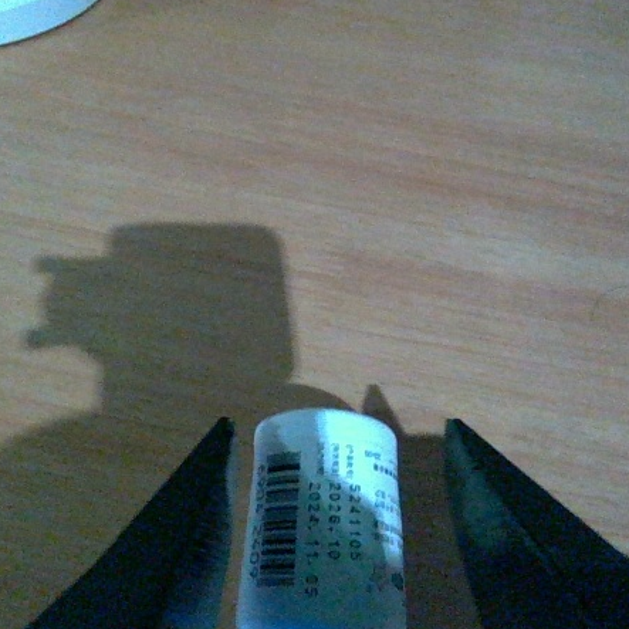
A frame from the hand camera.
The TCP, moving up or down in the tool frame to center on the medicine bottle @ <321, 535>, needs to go 0.6 cm down.
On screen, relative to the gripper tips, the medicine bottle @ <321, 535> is lower.
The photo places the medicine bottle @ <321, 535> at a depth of 9.0 cm.
